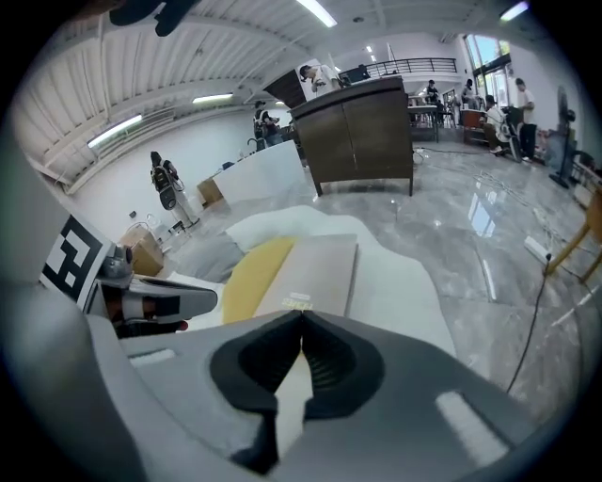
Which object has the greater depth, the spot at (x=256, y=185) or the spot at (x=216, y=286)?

The spot at (x=256, y=185)

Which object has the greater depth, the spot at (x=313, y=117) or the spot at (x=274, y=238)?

The spot at (x=313, y=117)

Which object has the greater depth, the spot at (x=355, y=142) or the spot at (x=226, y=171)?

The spot at (x=226, y=171)

